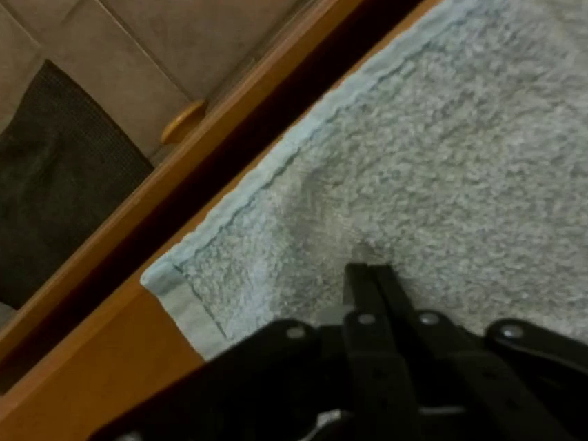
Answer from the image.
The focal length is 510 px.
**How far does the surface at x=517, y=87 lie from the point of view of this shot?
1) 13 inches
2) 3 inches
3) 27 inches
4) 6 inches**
4)

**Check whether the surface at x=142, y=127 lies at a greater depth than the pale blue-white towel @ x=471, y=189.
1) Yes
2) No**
1)

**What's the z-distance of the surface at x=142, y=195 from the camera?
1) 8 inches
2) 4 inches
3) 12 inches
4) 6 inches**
3)

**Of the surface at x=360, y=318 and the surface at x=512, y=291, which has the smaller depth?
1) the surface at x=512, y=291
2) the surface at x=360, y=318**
2)

